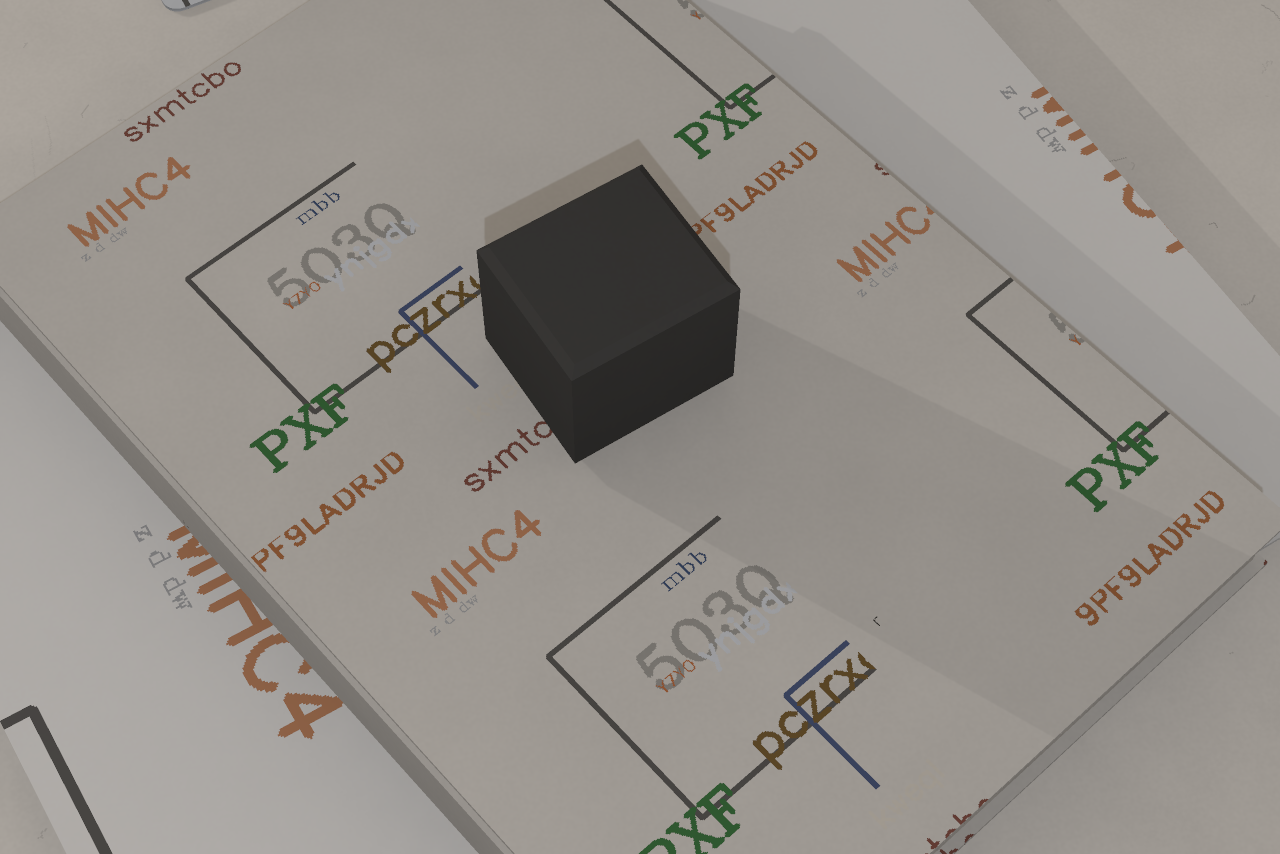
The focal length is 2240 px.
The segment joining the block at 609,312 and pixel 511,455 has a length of 34 millimeters.
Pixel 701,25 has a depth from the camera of 402 millimeters.
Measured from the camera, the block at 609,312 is 338 millimeters away.
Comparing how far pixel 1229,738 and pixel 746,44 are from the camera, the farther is pixel 746,44.
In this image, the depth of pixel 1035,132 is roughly 411 millimeters.
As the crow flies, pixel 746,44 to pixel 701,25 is 21 millimeters.
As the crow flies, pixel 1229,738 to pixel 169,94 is 211 millimeters.
